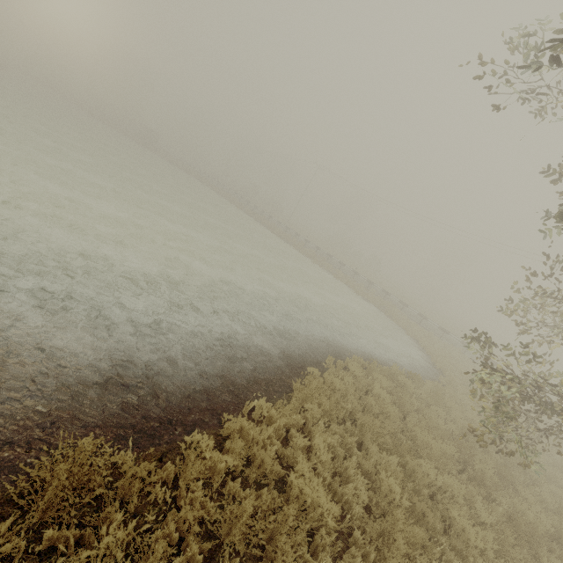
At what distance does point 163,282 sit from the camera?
962cm

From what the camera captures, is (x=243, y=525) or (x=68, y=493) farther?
(x=243, y=525)

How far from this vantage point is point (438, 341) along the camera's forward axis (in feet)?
70.2

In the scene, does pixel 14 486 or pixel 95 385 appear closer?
pixel 14 486

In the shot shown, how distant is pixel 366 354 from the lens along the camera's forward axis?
41.7 ft

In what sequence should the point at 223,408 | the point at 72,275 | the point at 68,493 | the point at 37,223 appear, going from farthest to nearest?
1. the point at 37,223
2. the point at 72,275
3. the point at 223,408
4. the point at 68,493

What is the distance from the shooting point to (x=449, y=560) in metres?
5.01

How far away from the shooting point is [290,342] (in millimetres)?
10031

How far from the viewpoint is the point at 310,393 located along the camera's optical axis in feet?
22.6

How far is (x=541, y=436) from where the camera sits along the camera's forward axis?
734 cm

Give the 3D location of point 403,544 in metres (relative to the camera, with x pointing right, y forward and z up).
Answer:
(2.00, 4.62, -4.33)

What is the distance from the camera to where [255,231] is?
99.8 feet

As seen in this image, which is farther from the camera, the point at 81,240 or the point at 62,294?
the point at 81,240

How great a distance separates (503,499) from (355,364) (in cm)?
500

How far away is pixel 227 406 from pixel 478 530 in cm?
557

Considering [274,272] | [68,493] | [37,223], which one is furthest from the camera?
[274,272]

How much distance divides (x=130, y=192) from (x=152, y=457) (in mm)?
19766

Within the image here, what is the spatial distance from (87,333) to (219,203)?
3251 cm
